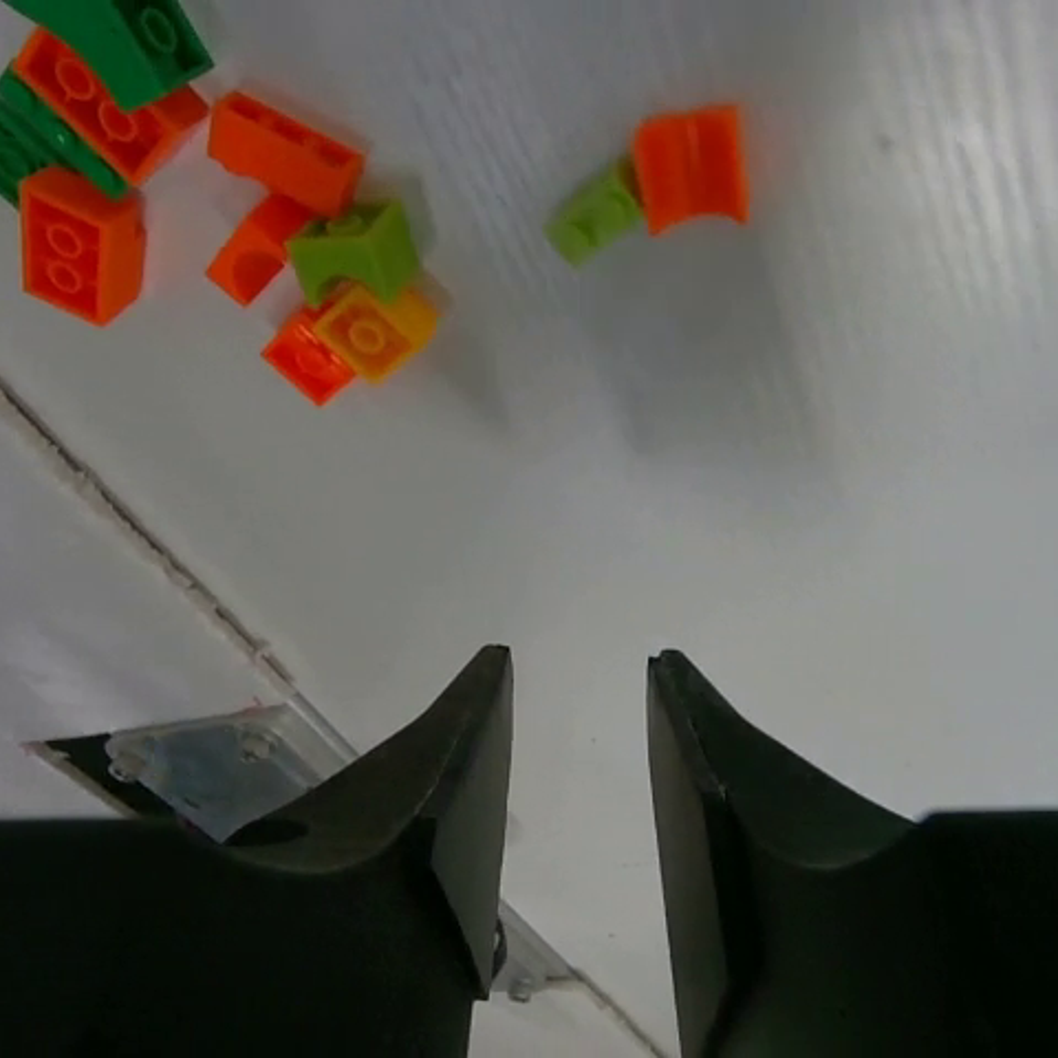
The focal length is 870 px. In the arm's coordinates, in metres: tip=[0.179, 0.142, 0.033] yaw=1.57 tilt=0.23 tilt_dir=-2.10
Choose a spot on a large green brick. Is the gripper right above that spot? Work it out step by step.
Large green brick: at (71, 148)
Going straight down, the gripper lands at: (625, 479)
Offset right in the picture ≈ -0.097 m
Offset up in the picture ≈ 0.067 m
Picture right, in the arm's axes = (cos(yaw), sin(yaw)) = (cos(1.57), sin(1.57)) = (0.001, 1.000)
Picture up, in the arm's axes = (-sin(yaw), cos(yaw)) = (-1.000, 0.001)
Move = offset right * picture right + offset up * picture up = -0.097 * (0.001, 1.000) + 0.067 * (-1.000, 0.001) = (-0.067, -0.097) m
Goal = tip + move = (0.179, 0.142) + (-0.067, -0.097) = (0.112, 0.045) m
Length of the move = sqrt((-0.067)^2 + (-0.097)^2) = 0.118 m
Lined up (within 0.02 m)? 0.118 >= 0.02, so no
